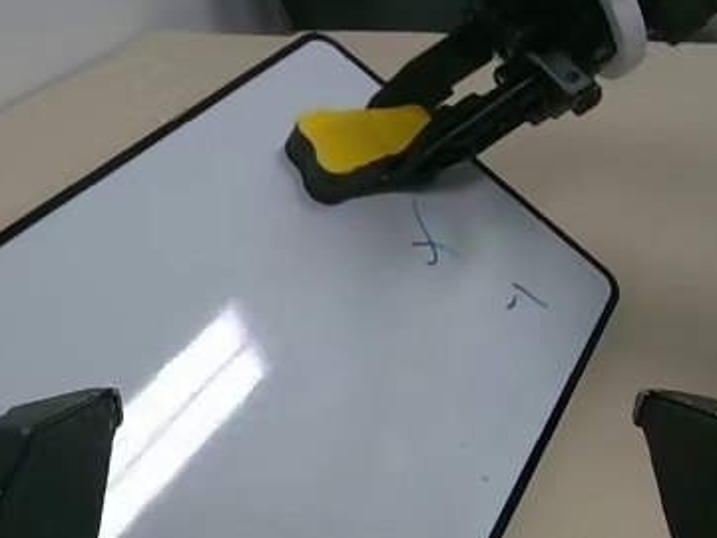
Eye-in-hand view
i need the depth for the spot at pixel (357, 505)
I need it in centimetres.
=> 25.9 cm
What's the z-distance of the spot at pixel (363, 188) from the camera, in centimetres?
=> 33.8 cm
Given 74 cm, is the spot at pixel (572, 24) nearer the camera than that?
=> yes
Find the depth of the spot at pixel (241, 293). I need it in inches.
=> 11.2 in
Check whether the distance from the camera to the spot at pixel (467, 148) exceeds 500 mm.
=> no
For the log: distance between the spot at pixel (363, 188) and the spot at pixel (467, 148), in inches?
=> 1.9 in
